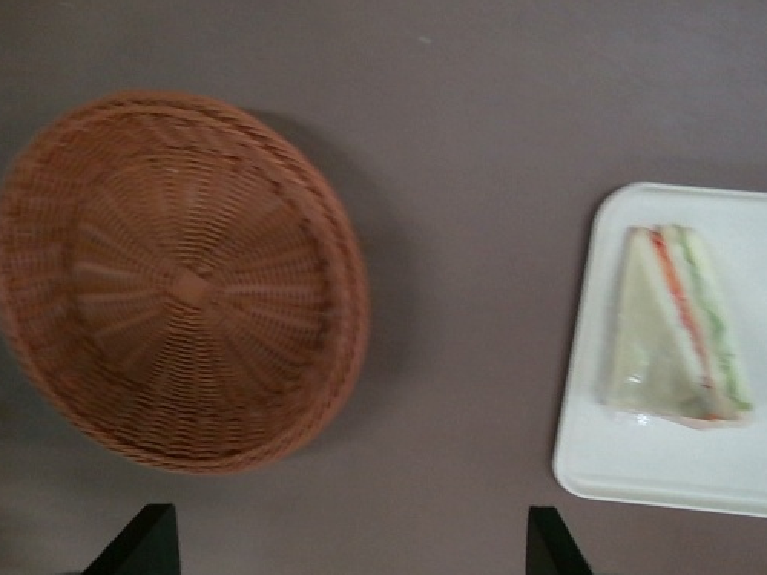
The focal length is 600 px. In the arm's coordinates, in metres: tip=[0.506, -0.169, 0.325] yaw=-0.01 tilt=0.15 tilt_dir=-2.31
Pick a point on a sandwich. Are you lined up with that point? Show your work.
Sandwich: at (678, 331)
Where the gripper would land: (424, 278)
Offset right in the picture: about 0.198 m
Offset up in the picture: about -0.039 m
Picture right, in the arm's axes = (cos(yaw), sin(yaw)) = (cos(-0.01), sin(-0.01)) = (1.000, -0.010)
Picture up, in the arm's axes = (-sin(yaw), cos(yaw)) = (0.010, 1.000)
Move = offset right * picture right + offset up * picture up = 0.198 * (1.000, -0.010) + (-0.039) * (0.010, 1.000) = (0.198, -0.041) m
Target = tip + move = (0.506, -0.169) + (0.198, -0.041) = (0.704, -0.210) m
Distance to move = sqrt(0.198^2 + (-0.041)^2) = 0.202 m
Lined up (within 0.02 m)? 0.202 >= 0.02, so no
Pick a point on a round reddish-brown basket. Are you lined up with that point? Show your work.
Round reddish-brown basket: at (181, 276)
Where the gripper would land: (424, 278)
Offset right in the picture: about -0.197 m
Offset up in the picture: about 0.000 m
Picture right, in the arm's axes = (cos(yaw), sin(yaw)) = (cos(-0.01), sin(-0.01)) = (1.000, -0.010)
Picture up, in the arm's axes = (-sin(yaw), cos(yaw)) = (0.010, 1.000)
Move = offset right * picture right + offset up * picture up = -0.197 * (1.000, -0.010) + 0.000 * (0.010, 1.000) = (-0.197, 0.002) m
Target = tip + move = (0.506, -0.169) + (-0.197, 0.002) = (0.309, -0.167) m
Distance to move = sqrt((-0.197)^2 + 0.002^2) = 0.197 m
Lined up (within 0.02 m)? 0.197 >= 0.02, so no
